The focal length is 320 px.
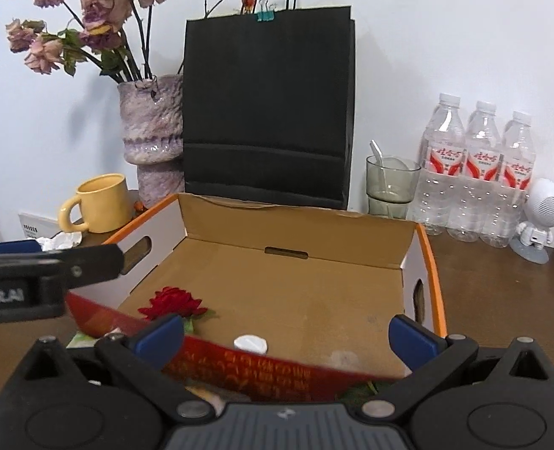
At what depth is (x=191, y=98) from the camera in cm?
43.9

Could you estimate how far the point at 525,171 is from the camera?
367mm

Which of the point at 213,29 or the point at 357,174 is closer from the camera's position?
the point at 213,29

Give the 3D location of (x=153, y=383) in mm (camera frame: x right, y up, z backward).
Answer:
(-29, -36, -62)

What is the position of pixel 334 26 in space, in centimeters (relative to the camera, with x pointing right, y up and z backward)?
(6.8, 24.5, -32.9)

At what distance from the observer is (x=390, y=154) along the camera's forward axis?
0.49 meters

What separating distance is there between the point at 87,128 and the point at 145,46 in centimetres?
39.2

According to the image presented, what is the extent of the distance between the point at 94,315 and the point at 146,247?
0.483ft

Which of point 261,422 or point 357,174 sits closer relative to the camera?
point 261,422

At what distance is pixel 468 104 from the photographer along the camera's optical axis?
0.41 m

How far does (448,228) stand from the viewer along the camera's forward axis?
1.524 feet

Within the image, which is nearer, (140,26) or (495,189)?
(140,26)

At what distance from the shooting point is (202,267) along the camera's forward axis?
39.5 cm

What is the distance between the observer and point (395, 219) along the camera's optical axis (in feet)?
1.16

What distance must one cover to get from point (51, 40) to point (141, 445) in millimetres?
571

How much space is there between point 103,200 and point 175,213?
0.490ft

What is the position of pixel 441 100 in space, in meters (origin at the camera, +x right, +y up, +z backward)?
(0.243, 0.189, -0.398)

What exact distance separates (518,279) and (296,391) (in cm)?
37.4

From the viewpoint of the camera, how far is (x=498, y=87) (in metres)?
0.38

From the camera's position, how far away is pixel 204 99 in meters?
0.43

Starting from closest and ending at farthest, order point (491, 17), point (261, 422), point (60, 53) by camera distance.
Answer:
point (261, 422) → point (491, 17) → point (60, 53)

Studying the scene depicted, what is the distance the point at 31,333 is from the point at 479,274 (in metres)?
0.59

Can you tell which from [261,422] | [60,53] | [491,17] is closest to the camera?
[261,422]
